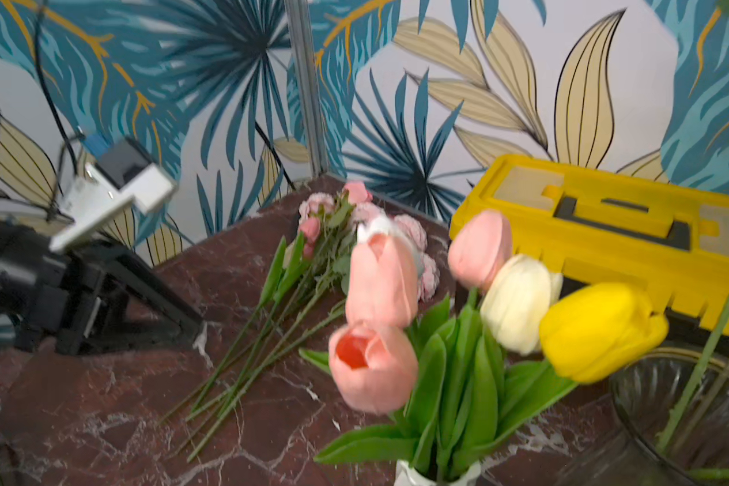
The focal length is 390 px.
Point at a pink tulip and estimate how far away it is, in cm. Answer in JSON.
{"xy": [374, 364], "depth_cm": 13.7}
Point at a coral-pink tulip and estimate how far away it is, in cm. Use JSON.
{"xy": [481, 247], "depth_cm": 20.7}
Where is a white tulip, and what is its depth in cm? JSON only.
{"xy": [524, 292], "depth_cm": 18.7}
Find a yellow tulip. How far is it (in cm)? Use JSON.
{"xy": [600, 326], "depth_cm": 15.6}
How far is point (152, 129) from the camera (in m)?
0.684
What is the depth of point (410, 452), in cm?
23.0
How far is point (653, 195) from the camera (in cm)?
46.1
